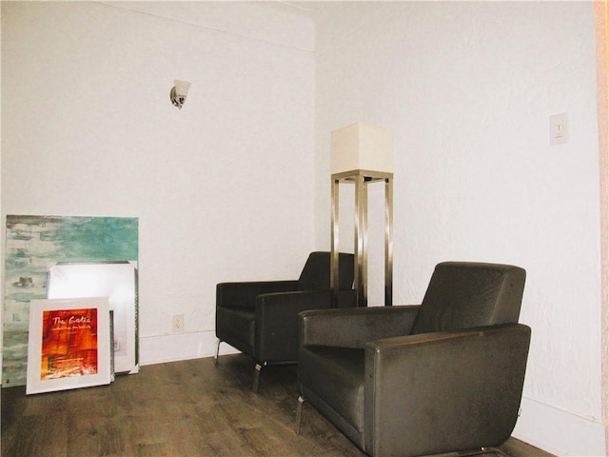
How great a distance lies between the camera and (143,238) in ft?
10.6

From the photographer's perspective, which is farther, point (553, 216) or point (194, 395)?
point (194, 395)

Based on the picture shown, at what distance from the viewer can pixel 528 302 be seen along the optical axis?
6.69ft

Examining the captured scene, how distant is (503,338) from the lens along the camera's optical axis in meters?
1.62

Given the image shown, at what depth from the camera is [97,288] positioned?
9.85ft

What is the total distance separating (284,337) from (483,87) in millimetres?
1831

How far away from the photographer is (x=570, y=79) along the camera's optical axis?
1.86 metres

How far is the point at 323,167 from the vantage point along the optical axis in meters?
3.84

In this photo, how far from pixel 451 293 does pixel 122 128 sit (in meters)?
2.61

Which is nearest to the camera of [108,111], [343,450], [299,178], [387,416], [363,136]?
[387,416]

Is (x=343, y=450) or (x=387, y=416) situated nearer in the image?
(x=387, y=416)

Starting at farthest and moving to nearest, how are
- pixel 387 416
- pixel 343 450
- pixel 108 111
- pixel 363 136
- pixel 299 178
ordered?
pixel 299 178 > pixel 108 111 > pixel 363 136 > pixel 343 450 > pixel 387 416

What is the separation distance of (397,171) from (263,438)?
184 centimetres

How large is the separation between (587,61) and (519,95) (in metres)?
0.33

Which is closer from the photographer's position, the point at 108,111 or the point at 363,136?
the point at 363,136

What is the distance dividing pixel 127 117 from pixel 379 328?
7.95ft

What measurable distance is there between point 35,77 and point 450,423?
10.7 feet

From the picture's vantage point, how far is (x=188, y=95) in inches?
135

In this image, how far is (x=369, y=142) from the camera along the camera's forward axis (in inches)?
103

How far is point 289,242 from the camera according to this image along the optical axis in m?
3.83

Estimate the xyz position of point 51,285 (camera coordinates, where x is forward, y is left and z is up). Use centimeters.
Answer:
(287, 172, -38)

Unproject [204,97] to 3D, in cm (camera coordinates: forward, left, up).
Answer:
(348, 83, 108)

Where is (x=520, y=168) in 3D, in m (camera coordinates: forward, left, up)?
(2.08, -1.06, 0.30)
